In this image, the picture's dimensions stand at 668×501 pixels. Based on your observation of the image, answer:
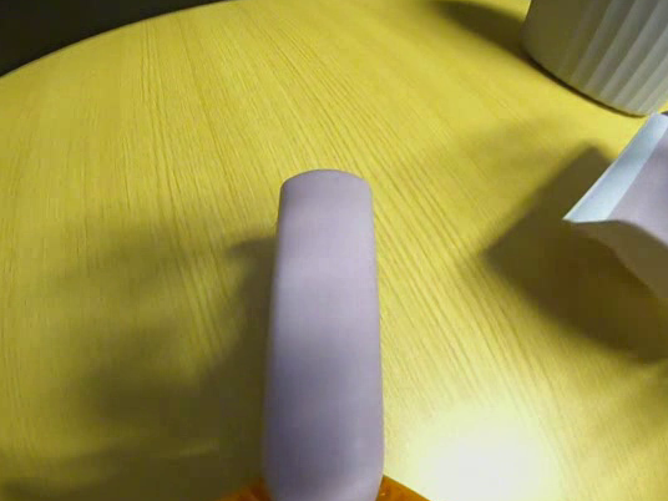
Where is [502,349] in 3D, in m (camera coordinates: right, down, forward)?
(0.086, 0.054, 0.182)

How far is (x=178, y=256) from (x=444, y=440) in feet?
0.554

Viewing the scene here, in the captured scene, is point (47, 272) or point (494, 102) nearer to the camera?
point (47, 272)

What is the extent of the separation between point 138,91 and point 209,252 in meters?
0.189

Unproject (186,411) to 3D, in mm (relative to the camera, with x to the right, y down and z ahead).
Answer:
(-68, 82, 159)

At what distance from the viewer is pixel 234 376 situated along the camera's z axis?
169 mm

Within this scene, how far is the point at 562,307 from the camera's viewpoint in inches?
7.68

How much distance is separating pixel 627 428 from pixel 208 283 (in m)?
0.251

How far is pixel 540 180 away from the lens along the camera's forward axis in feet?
0.790

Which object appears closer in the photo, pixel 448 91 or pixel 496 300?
pixel 496 300

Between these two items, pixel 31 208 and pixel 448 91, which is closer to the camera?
pixel 31 208

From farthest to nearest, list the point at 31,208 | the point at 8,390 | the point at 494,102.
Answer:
the point at 494,102, the point at 31,208, the point at 8,390

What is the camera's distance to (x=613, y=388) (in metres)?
0.172

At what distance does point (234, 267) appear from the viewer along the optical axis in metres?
0.196

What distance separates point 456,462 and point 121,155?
28.5 centimetres

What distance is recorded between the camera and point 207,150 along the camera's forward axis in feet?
0.776

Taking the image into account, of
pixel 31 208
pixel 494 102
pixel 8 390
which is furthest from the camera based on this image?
pixel 494 102

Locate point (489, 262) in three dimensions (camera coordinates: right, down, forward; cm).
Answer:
(8.5, 0.6, 20.6)

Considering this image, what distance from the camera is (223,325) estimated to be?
18.1 centimetres

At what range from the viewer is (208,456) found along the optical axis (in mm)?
149

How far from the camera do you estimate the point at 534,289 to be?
19.9 centimetres

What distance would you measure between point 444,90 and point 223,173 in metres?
0.183

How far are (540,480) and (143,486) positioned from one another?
7.64 inches
